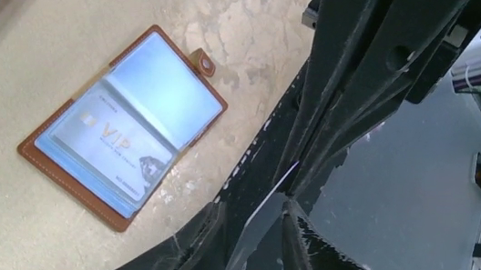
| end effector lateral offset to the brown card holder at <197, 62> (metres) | left 0.07 |
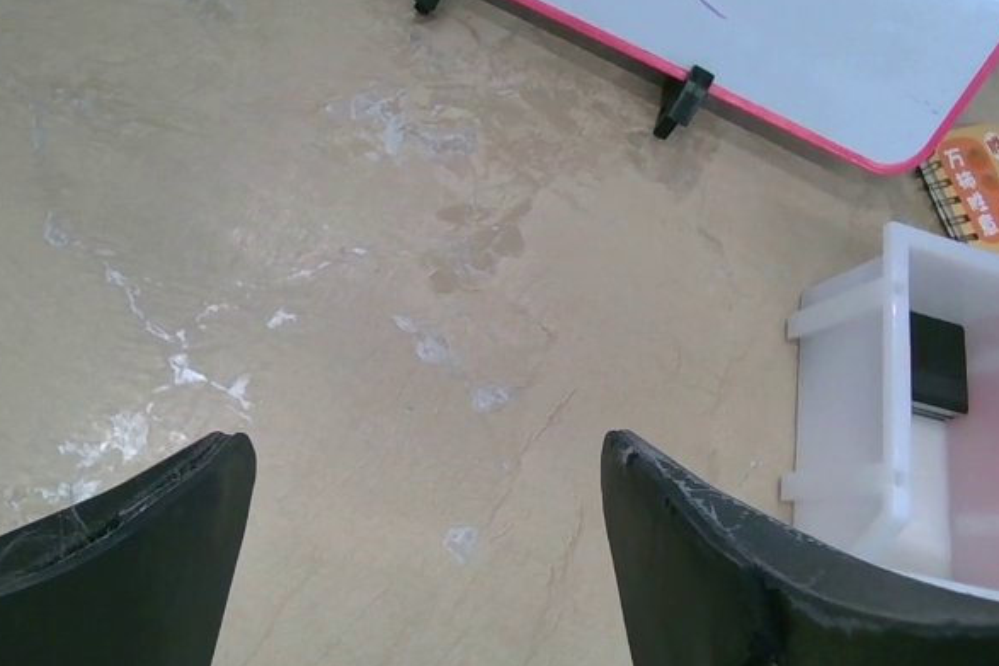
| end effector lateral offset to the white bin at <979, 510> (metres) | right 0.28 |
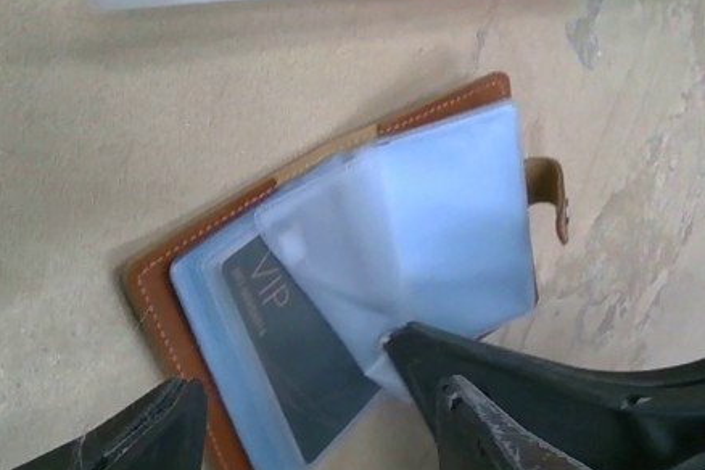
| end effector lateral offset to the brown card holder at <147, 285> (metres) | left 0.05 |
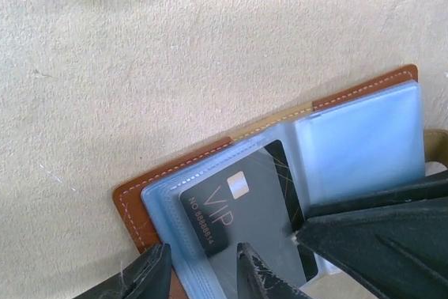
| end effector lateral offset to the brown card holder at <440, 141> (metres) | right 0.14 |
